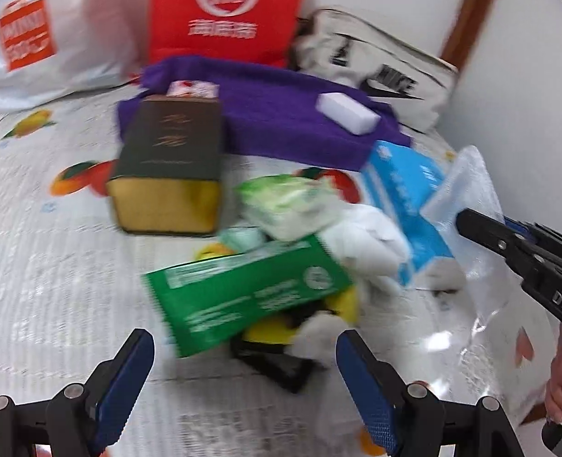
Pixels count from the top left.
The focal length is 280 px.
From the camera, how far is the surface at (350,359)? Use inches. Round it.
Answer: 4 in
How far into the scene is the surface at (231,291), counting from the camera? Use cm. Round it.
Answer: 16 cm
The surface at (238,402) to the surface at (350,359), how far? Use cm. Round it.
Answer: 9 cm
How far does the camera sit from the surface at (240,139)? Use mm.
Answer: 284 mm
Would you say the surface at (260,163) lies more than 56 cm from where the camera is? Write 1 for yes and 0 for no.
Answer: 0
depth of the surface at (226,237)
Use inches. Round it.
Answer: 9 in
